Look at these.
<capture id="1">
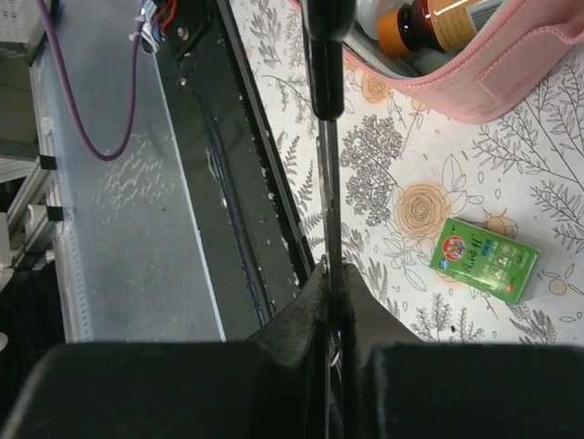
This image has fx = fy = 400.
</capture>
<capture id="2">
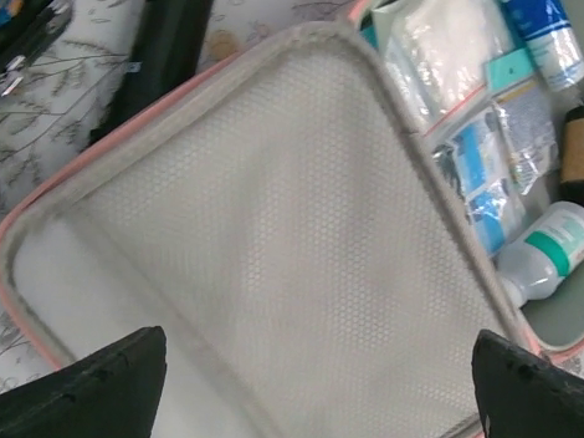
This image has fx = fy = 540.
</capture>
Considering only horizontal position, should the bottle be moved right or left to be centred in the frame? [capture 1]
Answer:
Left
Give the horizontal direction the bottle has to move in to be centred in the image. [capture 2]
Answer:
Left
